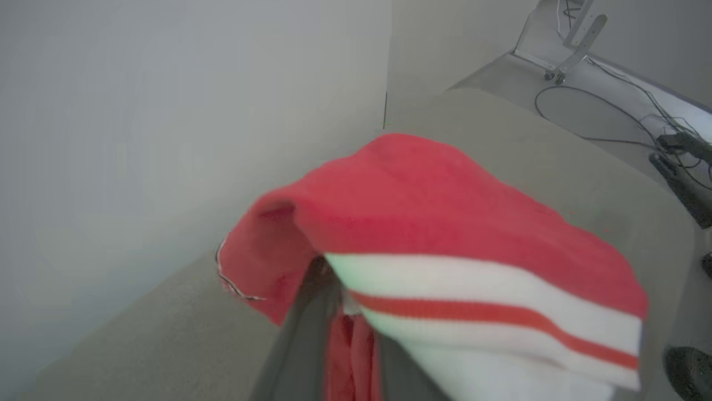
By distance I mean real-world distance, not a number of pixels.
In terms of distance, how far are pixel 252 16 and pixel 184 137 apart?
191 mm

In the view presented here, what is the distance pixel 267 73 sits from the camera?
42.5 cm

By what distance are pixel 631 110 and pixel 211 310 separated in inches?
59.72

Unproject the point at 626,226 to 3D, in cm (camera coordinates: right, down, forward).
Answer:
(39.4, 5.0, 37.8)

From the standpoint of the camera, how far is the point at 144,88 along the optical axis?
1.028 ft

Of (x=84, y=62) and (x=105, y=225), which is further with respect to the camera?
(x=105, y=225)

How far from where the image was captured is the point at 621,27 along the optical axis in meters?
1.05

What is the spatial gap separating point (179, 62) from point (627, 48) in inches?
63.88

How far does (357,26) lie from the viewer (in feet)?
1.64

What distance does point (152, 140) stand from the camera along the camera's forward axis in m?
0.35

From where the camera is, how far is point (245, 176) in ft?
1.68

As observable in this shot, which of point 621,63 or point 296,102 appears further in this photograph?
point 621,63

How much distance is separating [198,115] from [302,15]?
21.4 centimetres

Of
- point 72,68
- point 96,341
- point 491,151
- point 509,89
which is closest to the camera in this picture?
point 72,68

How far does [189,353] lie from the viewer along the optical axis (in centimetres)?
29.7

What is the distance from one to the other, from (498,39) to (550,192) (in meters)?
0.93

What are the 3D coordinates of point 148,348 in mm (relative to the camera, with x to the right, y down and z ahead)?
(-240, 182, 304)

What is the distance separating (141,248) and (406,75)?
767 millimetres

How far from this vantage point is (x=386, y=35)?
1.882 feet

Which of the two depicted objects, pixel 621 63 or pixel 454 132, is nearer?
pixel 454 132

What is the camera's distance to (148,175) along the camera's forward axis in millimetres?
376

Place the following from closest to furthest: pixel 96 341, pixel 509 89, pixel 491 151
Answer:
pixel 96 341 < pixel 491 151 < pixel 509 89

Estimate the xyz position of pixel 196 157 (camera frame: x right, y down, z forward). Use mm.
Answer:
(-244, -53, 417)
